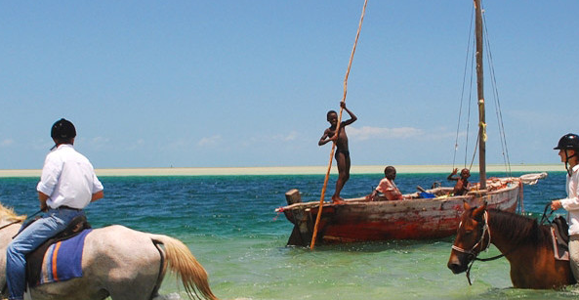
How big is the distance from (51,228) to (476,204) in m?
12.2

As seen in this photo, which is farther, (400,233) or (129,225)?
(129,225)

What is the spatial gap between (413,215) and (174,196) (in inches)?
1209

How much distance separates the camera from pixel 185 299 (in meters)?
8.57

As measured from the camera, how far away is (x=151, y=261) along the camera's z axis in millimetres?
6444

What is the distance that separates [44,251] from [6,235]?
0.67m

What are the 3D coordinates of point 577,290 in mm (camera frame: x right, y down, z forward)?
(3395, 1658, 7577)

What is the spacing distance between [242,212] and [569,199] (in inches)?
867

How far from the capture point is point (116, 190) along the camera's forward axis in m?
58.9

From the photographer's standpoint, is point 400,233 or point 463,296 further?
point 400,233

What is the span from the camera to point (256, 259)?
13.6 metres

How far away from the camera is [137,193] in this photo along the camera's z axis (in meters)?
49.0

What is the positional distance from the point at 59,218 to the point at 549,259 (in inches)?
218

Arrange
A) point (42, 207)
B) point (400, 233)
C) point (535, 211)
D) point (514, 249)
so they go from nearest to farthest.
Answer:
point (42, 207)
point (514, 249)
point (400, 233)
point (535, 211)

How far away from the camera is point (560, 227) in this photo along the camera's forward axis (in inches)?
307

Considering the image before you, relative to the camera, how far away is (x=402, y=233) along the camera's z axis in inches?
588

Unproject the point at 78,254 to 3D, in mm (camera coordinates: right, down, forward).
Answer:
(-2059, 1021, 6431)

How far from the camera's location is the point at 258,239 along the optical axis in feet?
59.2

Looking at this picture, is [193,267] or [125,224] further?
[125,224]

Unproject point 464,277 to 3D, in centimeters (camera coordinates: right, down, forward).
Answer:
(285, 207, 1054)

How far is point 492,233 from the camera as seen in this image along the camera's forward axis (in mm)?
7661

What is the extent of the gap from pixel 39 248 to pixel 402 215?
9623mm

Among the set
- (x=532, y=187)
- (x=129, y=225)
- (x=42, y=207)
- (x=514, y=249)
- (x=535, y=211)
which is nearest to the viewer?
(x=42, y=207)
